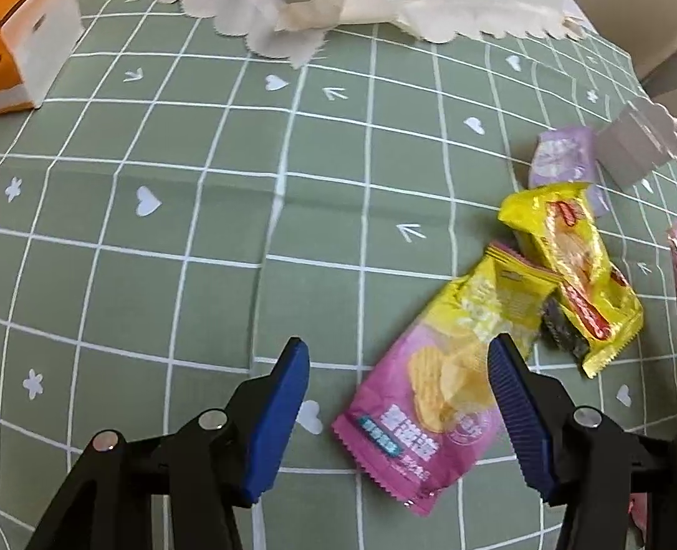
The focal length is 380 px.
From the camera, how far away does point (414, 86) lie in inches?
9.40

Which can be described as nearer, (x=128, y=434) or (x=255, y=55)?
(x=128, y=434)

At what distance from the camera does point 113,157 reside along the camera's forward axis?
0.18 meters

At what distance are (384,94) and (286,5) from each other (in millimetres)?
95

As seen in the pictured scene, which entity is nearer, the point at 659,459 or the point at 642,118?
the point at 659,459

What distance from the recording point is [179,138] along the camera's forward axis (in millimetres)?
192

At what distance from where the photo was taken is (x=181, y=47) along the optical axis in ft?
0.71

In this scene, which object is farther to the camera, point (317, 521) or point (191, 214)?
point (191, 214)

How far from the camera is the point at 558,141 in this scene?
0.739ft

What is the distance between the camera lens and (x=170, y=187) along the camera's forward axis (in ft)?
0.59

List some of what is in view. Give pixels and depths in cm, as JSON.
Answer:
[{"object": "pink-and-yellow crisp packet", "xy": [451, 379], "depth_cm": 15.9}]

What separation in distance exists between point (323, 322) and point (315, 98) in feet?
0.45

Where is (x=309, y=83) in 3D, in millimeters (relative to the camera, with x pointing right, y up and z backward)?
(-22, 120, -221)

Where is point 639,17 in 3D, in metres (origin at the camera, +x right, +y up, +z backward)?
(0.865, 0.773, -0.672)

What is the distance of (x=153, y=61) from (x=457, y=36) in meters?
0.25

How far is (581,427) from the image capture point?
0.07 metres

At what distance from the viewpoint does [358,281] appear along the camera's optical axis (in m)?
0.18

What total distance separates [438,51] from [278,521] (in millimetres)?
325
